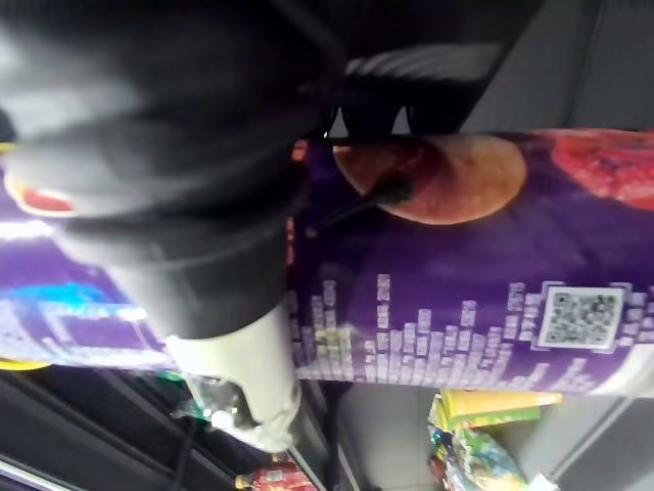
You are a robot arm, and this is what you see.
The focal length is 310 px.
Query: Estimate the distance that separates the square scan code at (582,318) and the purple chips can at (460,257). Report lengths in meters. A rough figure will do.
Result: 0.03
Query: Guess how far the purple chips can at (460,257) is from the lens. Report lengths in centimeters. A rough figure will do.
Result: 7
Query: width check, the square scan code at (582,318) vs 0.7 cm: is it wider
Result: yes
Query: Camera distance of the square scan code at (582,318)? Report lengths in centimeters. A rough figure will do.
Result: 7
